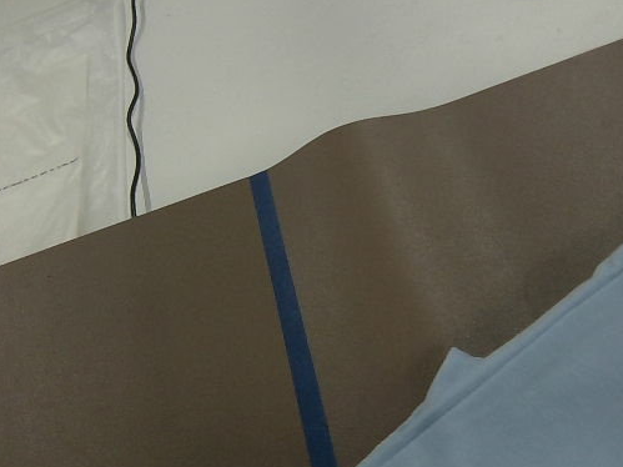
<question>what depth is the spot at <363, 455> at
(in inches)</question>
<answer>Approximately 8.7 in</answer>
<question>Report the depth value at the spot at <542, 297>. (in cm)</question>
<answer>Approximately 23.1 cm</answer>
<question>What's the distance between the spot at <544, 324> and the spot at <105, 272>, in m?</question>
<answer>Approximately 0.207 m</answer>
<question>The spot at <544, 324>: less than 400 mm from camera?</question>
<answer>Yes</answer>
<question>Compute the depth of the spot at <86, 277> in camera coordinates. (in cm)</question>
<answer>Approximately 29.7 cm</answer>
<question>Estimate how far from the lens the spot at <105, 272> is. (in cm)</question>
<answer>Approximately 29.5 cm</answer>
